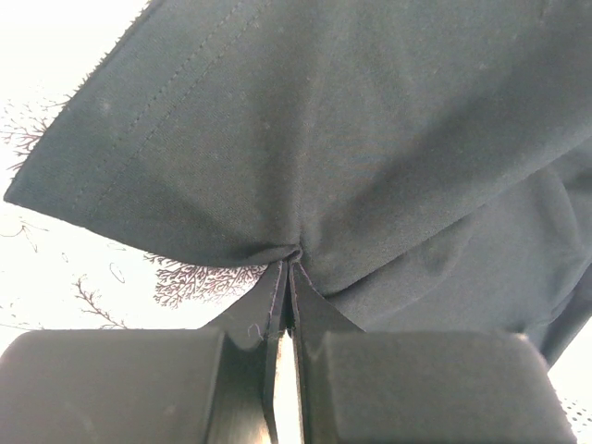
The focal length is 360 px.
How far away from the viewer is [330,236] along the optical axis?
156 mm

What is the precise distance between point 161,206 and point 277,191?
41 mm

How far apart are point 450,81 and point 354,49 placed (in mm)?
53

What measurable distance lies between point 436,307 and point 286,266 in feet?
0.46

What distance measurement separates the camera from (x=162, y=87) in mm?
103

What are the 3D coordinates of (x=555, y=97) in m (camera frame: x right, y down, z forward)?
(0.118, -0.057, 0.159)

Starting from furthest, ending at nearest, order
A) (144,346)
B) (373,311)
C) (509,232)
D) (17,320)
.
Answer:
(509,232) > (373,311) > (17,320) > (144,346)

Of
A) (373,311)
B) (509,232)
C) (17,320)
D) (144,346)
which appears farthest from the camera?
(509,232)

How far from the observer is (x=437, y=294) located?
0.742 ft

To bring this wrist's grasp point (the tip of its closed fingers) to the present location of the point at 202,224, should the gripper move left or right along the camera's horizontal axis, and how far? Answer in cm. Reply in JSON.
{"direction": "left", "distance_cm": 2.8}

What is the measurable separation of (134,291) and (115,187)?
0.124 feet

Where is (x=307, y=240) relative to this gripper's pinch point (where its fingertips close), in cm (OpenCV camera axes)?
(0.9, -1.2, 0.2)

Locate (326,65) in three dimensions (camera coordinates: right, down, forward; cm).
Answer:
(1.3, -5.4, 12.1)

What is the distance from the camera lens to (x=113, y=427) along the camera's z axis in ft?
0.09

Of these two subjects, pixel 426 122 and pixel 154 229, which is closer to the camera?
pixel 154 229

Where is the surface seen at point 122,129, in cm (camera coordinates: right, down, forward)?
(-4.7, -2.7, 10.3)

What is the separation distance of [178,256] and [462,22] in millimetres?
140

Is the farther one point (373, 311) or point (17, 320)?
point (373, 311)

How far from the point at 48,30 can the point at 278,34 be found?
0.196ft

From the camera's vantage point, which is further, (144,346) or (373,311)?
(373,311)

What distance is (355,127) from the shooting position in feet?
0.46

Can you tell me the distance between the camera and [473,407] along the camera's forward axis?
29mm

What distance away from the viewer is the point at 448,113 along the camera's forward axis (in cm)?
15.8

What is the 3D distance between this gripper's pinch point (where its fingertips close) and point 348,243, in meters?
0.03

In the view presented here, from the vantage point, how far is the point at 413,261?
0.19 m

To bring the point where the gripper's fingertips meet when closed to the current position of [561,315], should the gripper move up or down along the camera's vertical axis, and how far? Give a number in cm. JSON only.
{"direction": "down", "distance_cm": 7.5}

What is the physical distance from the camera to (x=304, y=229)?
148 millimetres
